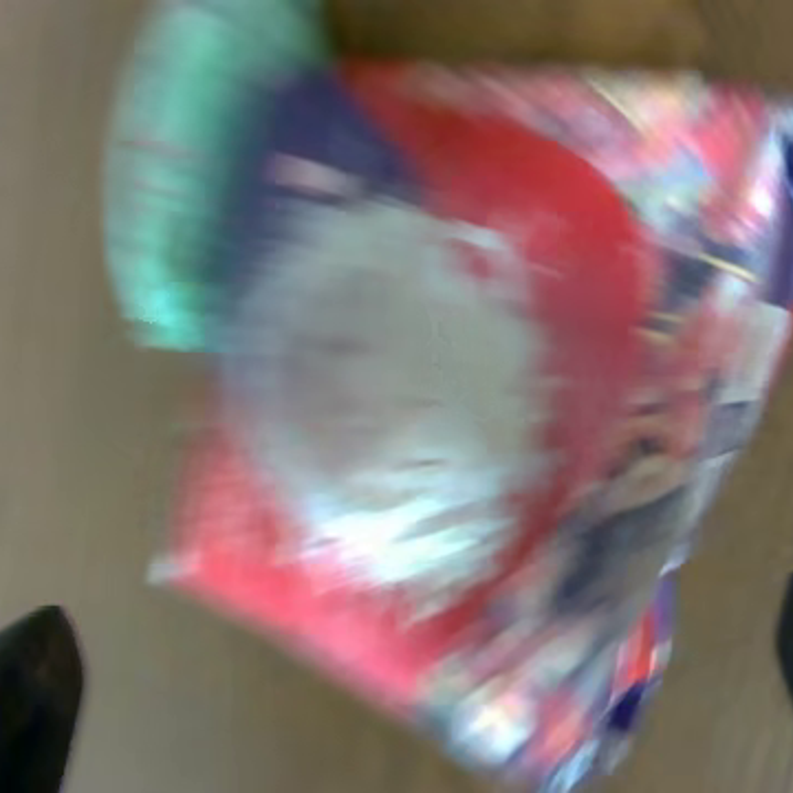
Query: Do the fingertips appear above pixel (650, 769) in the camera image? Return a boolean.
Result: True
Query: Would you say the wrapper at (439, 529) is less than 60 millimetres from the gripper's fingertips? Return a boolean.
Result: True
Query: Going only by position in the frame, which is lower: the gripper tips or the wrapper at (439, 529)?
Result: The gripper tips
